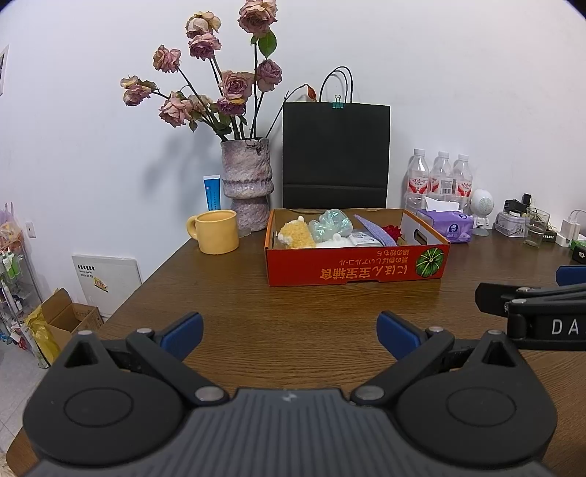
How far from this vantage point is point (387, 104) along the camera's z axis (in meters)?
0.644

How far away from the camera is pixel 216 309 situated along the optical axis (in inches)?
15.67

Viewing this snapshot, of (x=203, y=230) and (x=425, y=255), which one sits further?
(x=203, y=230)

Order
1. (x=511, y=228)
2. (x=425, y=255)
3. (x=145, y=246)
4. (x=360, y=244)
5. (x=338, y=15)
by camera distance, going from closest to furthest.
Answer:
(x=425, y=255), (x=360, y=244), (x=338, y=15), (x=511, y=228), (x=145, y=246)

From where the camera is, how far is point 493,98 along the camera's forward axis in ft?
1.885

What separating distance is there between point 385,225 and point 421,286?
242 mm

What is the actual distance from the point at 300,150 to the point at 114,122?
679mm

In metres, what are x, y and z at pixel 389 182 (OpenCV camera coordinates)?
(0.282, -0.183, 0.731)

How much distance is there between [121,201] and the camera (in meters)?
0.844

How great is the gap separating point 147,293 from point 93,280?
0.851 m

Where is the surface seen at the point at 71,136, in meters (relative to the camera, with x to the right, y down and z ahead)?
(-0.868, -0.438, 0.759)

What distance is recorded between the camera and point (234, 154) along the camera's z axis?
0.623 metres

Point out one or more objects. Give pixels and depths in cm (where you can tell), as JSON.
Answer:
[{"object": "shallow red cardboard box", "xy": [357, 270], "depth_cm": 44.4}, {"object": "red rose", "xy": [392, 231]}, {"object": "yellow plush", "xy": [297, 233], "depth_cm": 46.1}, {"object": "yellow mug", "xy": [216, 231], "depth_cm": 56.4}, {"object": "small white pack", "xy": [363, 240]}, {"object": "crinkled clear bag", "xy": [330, 222]}]

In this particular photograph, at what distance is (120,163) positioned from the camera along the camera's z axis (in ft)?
2.593

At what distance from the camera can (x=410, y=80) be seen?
60.6 centimetres

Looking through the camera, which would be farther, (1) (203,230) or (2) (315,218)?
(2) (315,218)

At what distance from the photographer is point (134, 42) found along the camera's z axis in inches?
24.13

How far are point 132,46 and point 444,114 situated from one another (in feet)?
3.331
